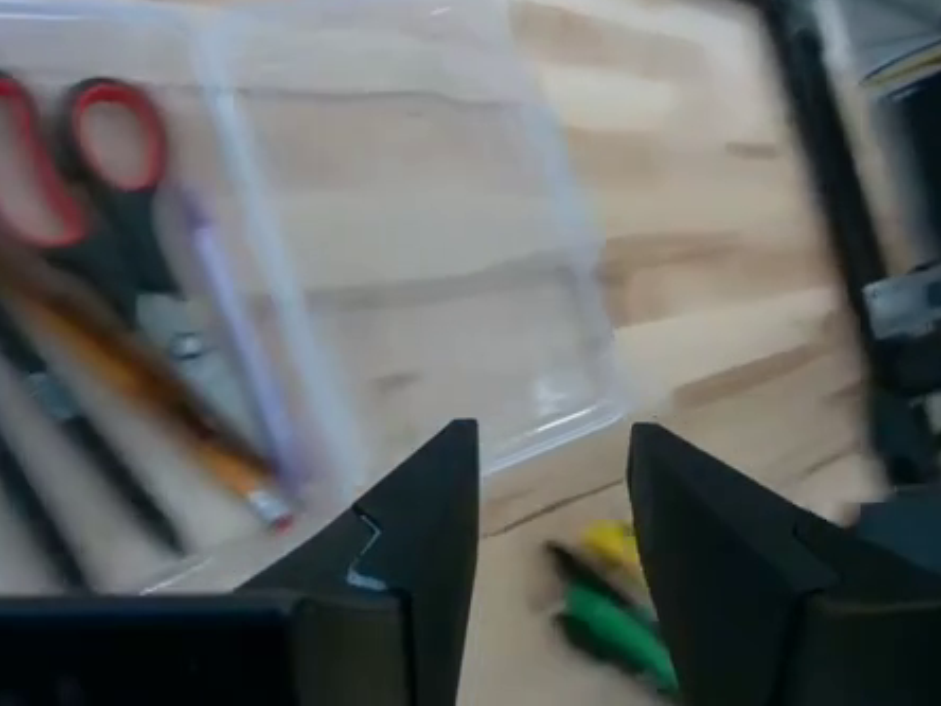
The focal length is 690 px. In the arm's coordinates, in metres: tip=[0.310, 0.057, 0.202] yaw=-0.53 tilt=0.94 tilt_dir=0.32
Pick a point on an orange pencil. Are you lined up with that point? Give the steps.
Orange pencil: pixel (87, 346)
Where the gripper would land if lowered straight down: (163, 504)
Error right in the image ≈ -0.032 m
Error up in the image ≈ 0.054 m
Image right, in the arm's axes = (cos(yaw), sin(yaw)) = (cos(-0.53), sin(-0.53)) = (0.863, -0.506)
Image up, in the arm's axes = (-sin(yaw), cos(yaw)) = (0.506, 0.863)
Move = error right × image right + error up × image up = -0.032 × (0.863, -0.506) + 0.054 × (0.506, 0.863) = (0.000, 0.063) m
New position = tip + move = (0.310, 0.057) + (0.000, 0.063) = (0.310, 0.120) m
Length of the move = √(0.000² + 0.063²) = 0.063 m
Lined up (within 0.02 m)? 0.063 ≥ 0.02, so no
